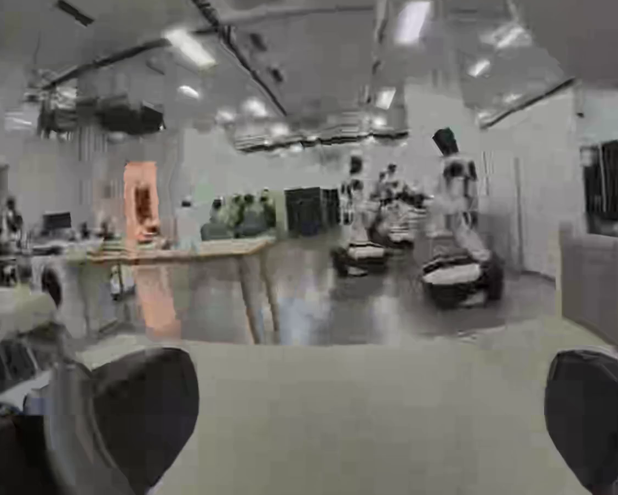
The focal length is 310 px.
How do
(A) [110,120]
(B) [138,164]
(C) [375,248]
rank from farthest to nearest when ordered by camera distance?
(B) [138,164] → (A) [110,120] → (C) [375,248]

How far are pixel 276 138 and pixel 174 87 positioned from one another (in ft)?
11.664

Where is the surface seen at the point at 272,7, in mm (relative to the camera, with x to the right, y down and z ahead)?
(-563, -2677, 2837)

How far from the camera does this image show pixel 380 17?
441.7 cm

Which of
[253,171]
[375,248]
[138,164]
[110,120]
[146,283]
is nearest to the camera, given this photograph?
[375,248]

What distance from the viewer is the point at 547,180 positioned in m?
2.307

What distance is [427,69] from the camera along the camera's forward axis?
17.199 ft

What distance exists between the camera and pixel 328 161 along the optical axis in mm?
8029

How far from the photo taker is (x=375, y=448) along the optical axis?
0.602 m

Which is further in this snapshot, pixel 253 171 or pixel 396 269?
pixel 253 171

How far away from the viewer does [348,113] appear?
7.982 meters

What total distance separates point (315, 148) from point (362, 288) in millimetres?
5468

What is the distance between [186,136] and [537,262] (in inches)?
292.00

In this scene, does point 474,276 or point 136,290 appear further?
point 136,290

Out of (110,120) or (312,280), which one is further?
(110,120)

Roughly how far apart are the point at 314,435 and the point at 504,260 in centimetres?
364.1

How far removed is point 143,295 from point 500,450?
4.501 meters

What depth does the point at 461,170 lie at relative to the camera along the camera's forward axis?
2213 mm

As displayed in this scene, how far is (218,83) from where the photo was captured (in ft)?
24.612

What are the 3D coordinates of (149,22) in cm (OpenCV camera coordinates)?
(-371.5, -449.1, 497.1)

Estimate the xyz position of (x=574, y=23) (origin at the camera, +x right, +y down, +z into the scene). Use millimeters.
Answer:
(972, -837, 644)

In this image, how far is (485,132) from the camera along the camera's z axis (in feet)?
11.184

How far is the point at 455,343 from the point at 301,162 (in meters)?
7.710
